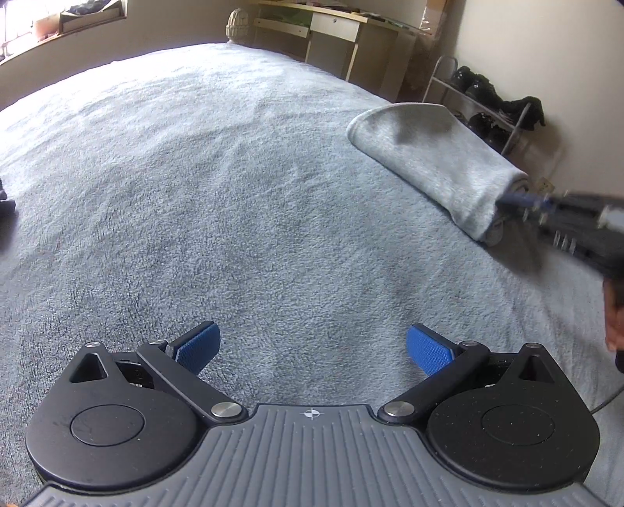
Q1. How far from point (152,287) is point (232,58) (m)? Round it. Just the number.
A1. 0.68

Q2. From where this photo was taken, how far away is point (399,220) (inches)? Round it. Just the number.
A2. 11

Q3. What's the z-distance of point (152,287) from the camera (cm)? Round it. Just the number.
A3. 19

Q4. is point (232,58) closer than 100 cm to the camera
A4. yes

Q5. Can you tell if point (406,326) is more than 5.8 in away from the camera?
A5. yes

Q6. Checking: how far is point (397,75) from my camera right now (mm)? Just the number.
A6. 1215

